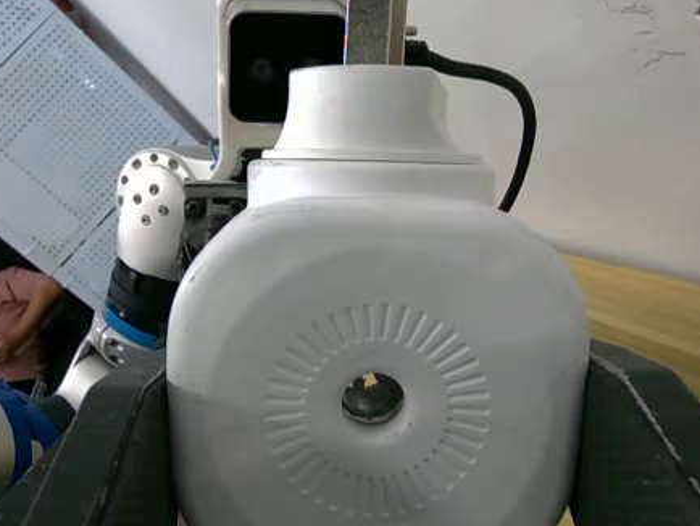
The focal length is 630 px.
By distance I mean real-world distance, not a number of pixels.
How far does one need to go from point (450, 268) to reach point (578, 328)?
0.019 meters

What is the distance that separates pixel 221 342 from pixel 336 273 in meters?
0.017

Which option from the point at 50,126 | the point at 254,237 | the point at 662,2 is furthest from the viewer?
the point at 50,126

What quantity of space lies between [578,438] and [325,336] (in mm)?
38

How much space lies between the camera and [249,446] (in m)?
0.081

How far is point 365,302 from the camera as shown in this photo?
0.263ft

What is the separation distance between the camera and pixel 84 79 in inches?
45.30

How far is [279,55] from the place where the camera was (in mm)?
229

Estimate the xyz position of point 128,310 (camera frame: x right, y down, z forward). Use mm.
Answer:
(-121, 26, 338)

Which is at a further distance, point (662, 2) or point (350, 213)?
point (662, 2)

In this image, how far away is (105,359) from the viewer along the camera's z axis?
0.348 m

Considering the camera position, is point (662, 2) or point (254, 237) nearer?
point (254, 237)

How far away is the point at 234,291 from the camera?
0.258ft

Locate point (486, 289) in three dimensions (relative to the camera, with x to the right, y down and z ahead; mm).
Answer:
(17, 4, 81)

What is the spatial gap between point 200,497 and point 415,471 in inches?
1.14

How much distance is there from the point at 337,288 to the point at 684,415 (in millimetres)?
42

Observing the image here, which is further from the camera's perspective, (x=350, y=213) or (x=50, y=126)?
(x=50, y=126)

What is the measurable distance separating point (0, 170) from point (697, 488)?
130.2cm

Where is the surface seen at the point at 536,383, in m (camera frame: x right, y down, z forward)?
(0.024, 0.016, 0.083)

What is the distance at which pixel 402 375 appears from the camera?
82 mm

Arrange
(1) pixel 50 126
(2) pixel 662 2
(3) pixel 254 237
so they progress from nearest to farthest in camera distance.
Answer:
(3) pixel 254 237 → (2) pixel 662 2 → (1) pixel 50 126

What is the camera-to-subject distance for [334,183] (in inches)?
3.36

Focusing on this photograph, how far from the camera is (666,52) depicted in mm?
325
